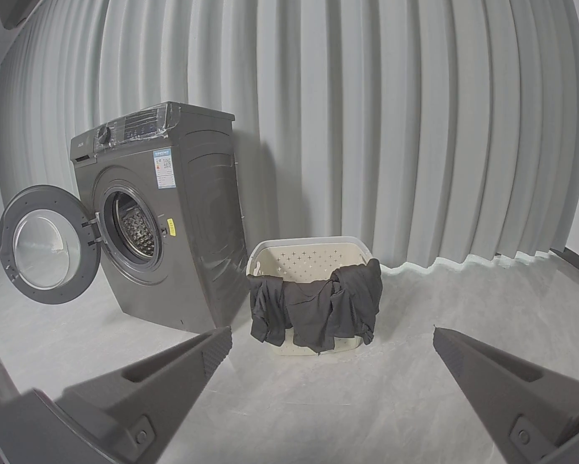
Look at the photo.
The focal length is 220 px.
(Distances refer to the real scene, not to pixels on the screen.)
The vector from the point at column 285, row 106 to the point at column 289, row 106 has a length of 2.4 cm.
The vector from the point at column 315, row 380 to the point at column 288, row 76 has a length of 125.4 cm.
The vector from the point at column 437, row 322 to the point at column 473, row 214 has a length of 65.6 cm.
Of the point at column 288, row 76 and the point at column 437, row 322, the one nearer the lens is the point at column 437, row 322.
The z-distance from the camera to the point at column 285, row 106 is 94.6 cm.
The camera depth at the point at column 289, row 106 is 95.6 cm.
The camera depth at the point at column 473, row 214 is 93.1 cm.
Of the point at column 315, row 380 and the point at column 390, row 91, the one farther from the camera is the point at column 390, row 91.
